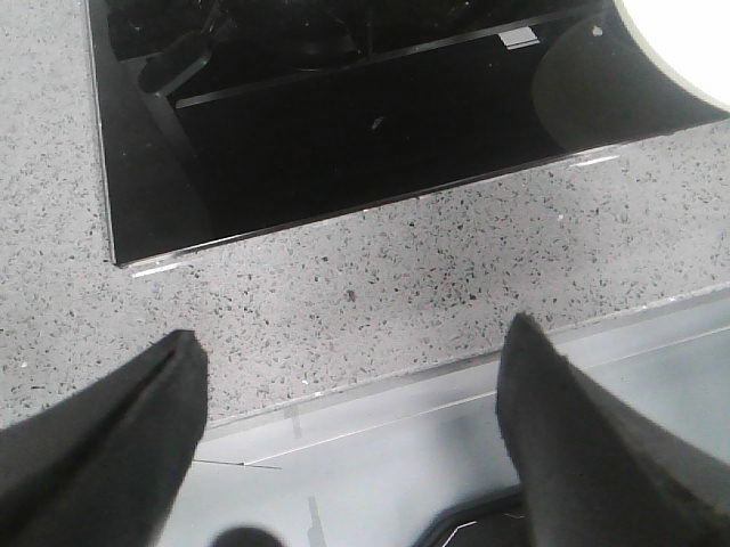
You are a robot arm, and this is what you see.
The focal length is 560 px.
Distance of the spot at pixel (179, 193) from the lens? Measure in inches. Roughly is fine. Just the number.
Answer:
11
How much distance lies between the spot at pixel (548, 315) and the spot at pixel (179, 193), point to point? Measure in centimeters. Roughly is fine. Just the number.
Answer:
19
